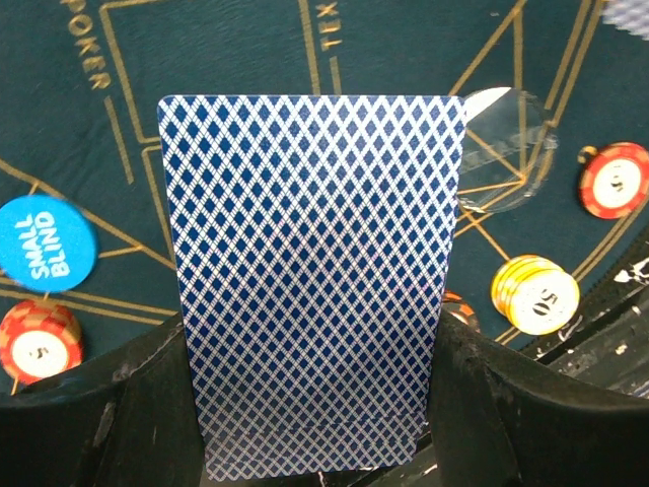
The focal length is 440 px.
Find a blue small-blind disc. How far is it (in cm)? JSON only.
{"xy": [42, 233], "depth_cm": 21.4}
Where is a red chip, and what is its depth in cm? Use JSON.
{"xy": [619, 171], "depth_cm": 23.4}
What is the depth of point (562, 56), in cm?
21.8
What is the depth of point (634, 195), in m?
0.239
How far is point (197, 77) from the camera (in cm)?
20.4
